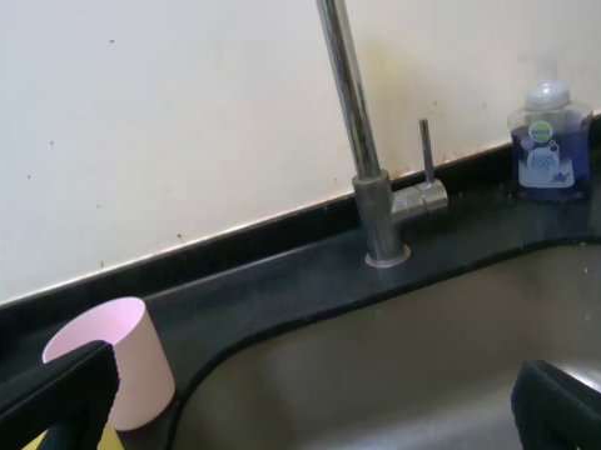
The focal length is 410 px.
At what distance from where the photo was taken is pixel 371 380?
15.21 inches

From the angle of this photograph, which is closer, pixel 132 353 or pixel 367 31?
pixel 132 353

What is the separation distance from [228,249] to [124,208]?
12.5 centimetres

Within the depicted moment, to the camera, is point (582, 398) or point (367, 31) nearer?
point (582, 398)

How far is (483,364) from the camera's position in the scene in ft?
1.29

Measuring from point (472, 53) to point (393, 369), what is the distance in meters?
0.35

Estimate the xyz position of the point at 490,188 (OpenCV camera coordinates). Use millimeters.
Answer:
(224, -44, 475)

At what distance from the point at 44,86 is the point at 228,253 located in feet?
0.83

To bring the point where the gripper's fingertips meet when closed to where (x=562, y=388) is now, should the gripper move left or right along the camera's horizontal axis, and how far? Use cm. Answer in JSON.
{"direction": "right", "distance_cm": 4.8}

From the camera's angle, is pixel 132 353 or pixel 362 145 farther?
pixel 362 145

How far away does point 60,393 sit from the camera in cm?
7.8

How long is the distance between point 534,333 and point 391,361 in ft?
0.46

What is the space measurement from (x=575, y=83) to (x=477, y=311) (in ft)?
1.01

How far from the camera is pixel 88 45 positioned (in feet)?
1.34

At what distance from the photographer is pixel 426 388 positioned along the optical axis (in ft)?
1.30

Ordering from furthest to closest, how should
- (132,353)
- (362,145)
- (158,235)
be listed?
(158,235), (362,145), (132,353)

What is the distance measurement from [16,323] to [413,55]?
1.785ft

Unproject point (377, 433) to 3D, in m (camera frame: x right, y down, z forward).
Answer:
(0.075, 0.201, 0.390)

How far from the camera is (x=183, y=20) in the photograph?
16.07 inches

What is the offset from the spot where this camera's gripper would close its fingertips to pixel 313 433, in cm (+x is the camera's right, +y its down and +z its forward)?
(0.9, 16.1, 28.6)

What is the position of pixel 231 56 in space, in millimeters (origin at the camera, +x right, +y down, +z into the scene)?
(-71, -173, 424)

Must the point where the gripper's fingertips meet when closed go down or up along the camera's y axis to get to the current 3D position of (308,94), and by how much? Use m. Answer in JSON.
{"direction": "up", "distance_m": 0.177}

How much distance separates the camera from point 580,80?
46.7 centimetres

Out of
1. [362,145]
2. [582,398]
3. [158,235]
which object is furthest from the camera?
[158,235]

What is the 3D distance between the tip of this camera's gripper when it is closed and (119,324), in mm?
283

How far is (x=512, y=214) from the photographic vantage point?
41.5cm

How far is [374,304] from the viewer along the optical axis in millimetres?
364
